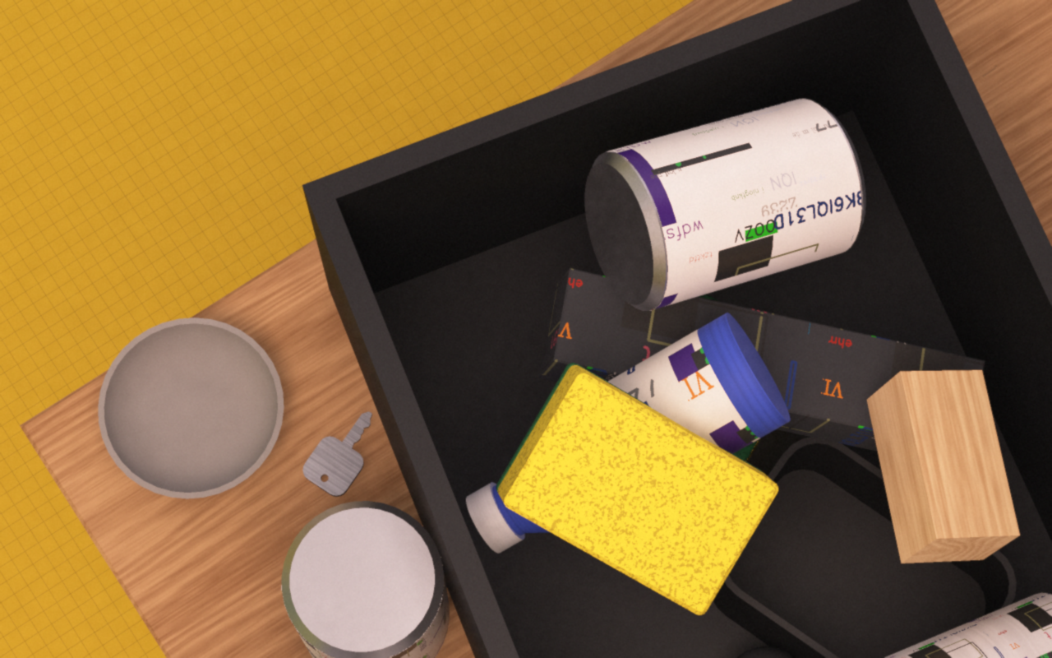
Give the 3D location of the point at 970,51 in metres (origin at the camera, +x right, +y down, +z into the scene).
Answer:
(0.234, -0.146, 1.326)

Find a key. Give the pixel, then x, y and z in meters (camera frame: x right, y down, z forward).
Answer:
(337, 460), at (-0.095, 0.066, 1.263)

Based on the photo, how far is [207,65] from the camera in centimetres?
203.6

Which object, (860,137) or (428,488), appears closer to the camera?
(428,488)

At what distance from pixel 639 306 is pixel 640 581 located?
0.414 feet

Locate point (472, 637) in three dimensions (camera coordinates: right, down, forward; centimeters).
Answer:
(-2.5, 14.5, 117.9)

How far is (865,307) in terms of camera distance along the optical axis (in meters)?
1.286

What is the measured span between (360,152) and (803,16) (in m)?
0.907

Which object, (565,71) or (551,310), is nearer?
(551,310)

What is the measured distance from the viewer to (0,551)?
76.07 inches

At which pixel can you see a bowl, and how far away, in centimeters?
(191, 408), 127.0 centimeters

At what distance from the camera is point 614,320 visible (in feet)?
3.793

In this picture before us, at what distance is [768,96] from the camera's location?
48.56 inches

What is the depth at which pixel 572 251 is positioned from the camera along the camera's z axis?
4.243ft

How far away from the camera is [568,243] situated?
129.4 cm

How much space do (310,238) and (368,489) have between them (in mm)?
756

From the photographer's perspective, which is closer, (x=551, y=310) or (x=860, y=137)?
(x=551, y=310)

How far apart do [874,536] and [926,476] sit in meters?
0.142

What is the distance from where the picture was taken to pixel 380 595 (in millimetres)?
1139
